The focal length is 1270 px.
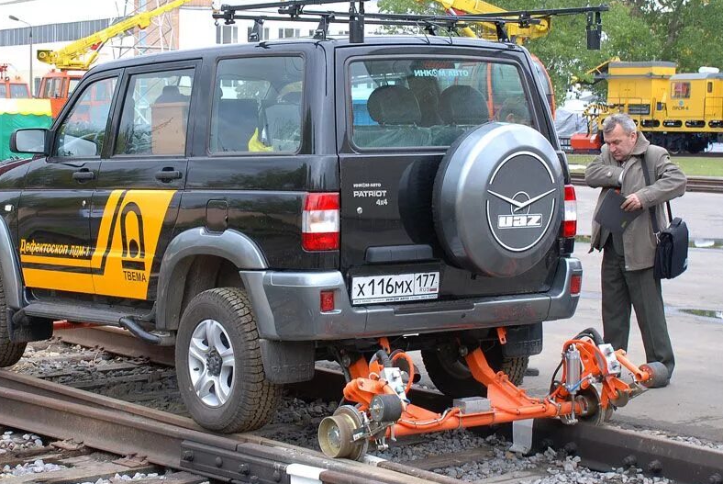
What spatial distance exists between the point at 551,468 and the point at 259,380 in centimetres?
158

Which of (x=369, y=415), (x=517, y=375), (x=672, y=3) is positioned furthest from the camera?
(x=672, y=3)

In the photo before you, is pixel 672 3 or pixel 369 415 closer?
pixel 369 415

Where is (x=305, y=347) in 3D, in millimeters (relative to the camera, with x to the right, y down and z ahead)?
(-287, 535, 6480)

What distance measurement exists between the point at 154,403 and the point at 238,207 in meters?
2.09

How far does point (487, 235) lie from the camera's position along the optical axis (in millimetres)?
6443

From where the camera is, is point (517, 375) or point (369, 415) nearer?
point (369, 415)

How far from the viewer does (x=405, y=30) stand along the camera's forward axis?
123ft

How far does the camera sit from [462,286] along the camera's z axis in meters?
6.77

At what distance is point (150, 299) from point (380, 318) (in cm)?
152

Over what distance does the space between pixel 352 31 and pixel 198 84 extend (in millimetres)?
1032

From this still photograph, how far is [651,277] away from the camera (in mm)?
8779

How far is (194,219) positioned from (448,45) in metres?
1.66

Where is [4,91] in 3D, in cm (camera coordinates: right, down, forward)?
(-1315, -553, 4614)

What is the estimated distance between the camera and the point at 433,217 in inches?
259

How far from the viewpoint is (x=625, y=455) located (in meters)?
6.57

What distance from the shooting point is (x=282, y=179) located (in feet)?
21.0

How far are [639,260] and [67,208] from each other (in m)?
3.81

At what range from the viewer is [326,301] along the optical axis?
6209 millimetres

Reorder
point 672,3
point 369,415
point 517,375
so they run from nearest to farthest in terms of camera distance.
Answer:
1. point 369,415
2. point 517,375
3. point 672,3

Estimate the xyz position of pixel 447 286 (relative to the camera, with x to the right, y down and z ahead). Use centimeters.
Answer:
(45, 23, 670)

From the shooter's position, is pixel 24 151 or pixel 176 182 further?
pixel 24 151

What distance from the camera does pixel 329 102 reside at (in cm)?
638
